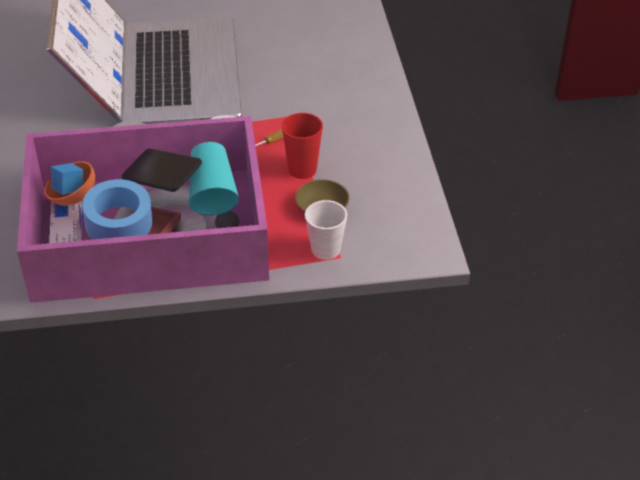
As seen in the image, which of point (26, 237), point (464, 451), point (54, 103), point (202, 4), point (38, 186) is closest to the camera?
point (26, 237)

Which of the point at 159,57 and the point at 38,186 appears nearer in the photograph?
the point at 38,186

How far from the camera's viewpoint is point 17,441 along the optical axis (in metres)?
2.85

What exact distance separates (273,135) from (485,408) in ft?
3.56

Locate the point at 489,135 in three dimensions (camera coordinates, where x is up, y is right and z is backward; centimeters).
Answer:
(33.8, 54.8, -371.7)

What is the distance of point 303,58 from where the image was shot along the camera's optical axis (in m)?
2.42

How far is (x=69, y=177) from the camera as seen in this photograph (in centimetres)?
199.2

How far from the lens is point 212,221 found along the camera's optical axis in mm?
2040

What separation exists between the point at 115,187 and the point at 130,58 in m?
0.54

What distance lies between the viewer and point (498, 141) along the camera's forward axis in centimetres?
369.5

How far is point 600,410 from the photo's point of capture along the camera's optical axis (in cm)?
292.4

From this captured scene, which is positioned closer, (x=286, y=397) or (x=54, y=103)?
(x=54, y=103)

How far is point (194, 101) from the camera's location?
7.512ft

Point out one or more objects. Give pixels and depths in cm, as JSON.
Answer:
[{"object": "bowl", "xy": [321, 193], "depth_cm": 210.2}, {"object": "cup", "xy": [212, 181], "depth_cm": 191.7}]

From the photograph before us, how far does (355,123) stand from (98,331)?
1.18 meters

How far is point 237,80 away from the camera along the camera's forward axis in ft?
7.68

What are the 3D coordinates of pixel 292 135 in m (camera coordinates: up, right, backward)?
(0.194, -0.051, -2.132)

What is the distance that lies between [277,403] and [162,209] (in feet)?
3.35
